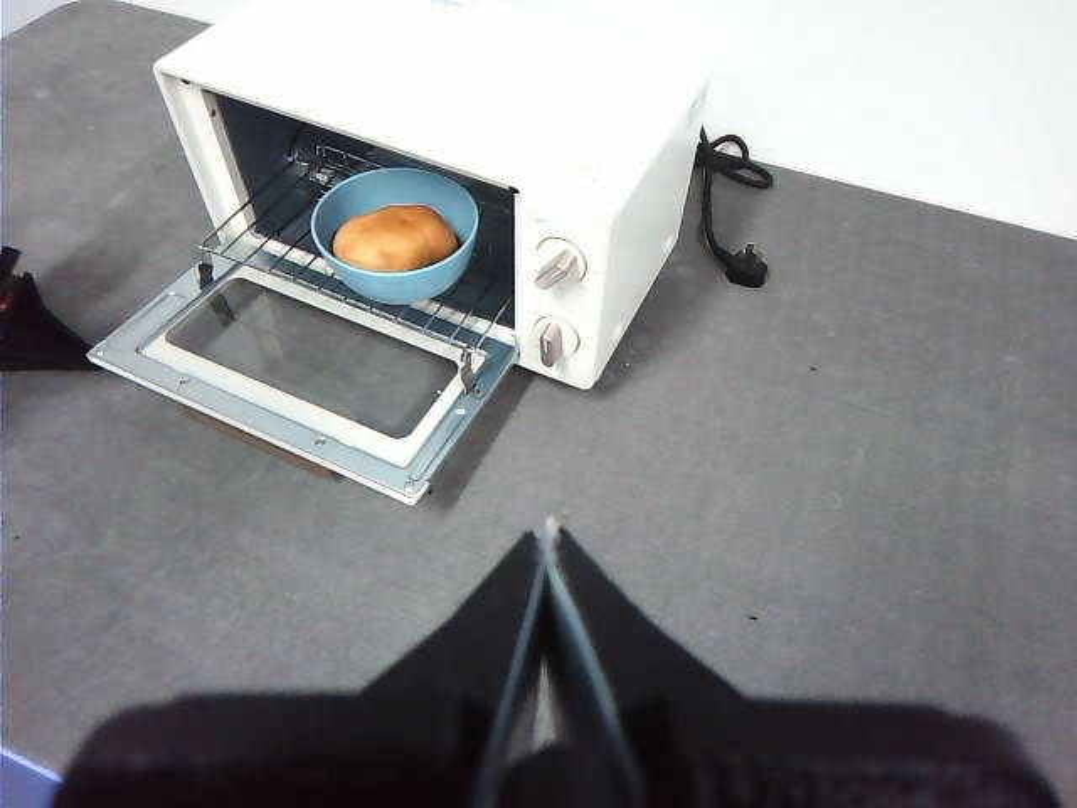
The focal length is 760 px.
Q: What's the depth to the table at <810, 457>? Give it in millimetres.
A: 604
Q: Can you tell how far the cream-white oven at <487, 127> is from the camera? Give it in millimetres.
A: 506
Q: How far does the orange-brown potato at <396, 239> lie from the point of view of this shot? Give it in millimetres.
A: 532
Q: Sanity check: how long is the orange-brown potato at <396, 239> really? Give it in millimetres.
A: 88
